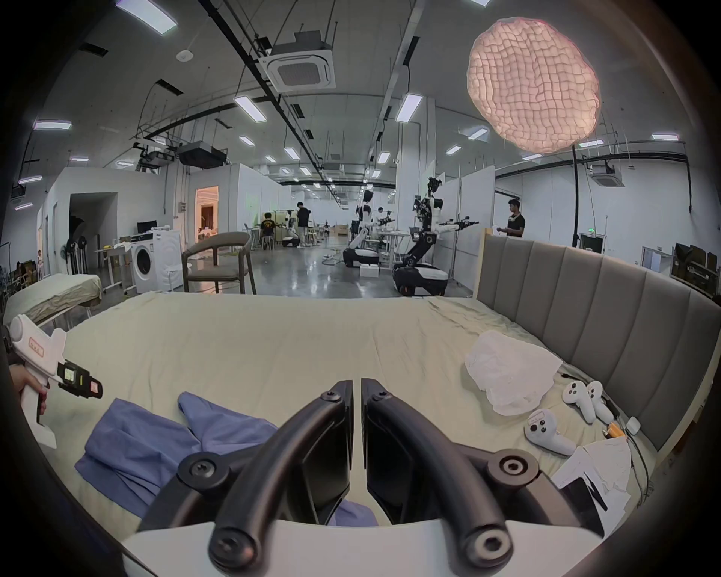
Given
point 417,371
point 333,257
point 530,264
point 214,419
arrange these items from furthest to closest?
point 333,257 > point 530,264 > point 417,371 > point 214,419

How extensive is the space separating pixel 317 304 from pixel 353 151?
879.4 cm

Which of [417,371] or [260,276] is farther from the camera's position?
[260,276]

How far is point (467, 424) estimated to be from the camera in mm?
323

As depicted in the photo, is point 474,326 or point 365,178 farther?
point 365,178

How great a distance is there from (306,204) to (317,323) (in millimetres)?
7617

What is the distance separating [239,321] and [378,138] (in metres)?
7.73

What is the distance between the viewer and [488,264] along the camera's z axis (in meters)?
0.94

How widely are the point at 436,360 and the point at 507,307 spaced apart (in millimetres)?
514

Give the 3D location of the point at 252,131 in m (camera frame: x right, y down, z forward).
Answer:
(-4.268, -6.228, 6.209)

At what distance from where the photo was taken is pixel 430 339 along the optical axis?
64.9 centimetres

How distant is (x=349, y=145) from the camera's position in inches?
292.88

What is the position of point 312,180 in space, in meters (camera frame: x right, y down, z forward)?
(-1.845, -4.187, 7.404)

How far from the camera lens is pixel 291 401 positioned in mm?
376

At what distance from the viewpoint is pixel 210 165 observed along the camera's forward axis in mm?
5339

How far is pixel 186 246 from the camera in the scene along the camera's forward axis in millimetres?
6133

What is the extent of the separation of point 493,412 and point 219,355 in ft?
2.22

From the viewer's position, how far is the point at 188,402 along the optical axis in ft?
0.98

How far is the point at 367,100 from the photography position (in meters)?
4.81

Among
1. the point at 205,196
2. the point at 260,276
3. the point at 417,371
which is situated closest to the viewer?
the point at 417,371

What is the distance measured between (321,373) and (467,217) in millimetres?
2588

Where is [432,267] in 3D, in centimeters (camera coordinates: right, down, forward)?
(98.1, -29.8, 280.4)
